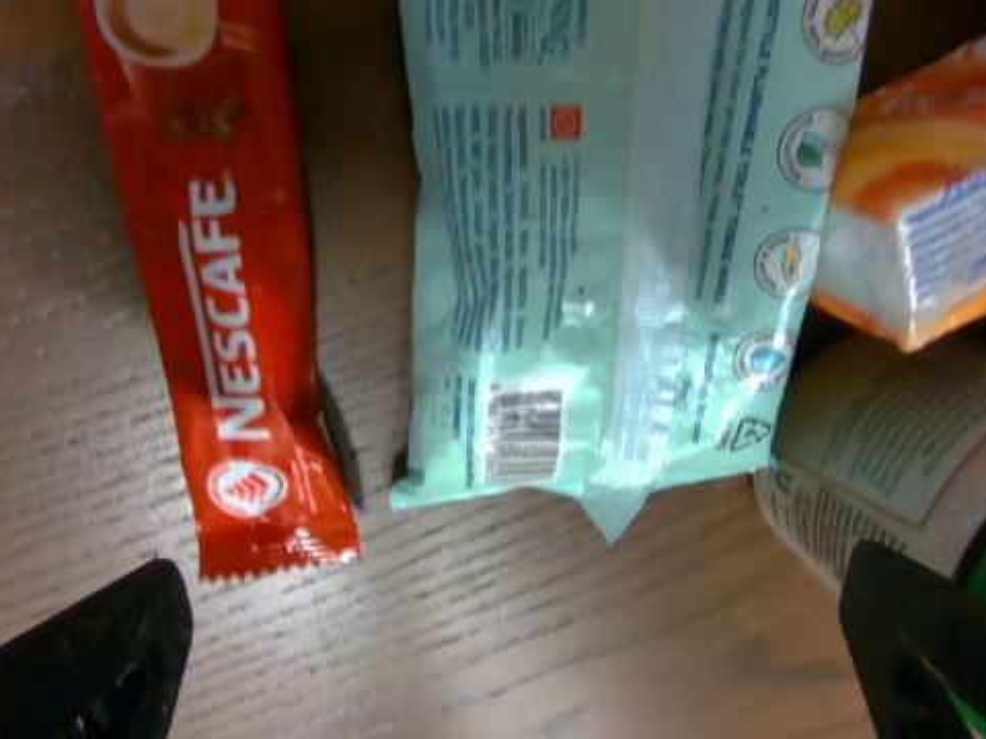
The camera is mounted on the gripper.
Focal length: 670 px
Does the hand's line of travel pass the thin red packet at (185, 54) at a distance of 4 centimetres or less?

No

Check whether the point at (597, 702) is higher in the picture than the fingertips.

No

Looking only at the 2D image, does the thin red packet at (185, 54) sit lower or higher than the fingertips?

Higher

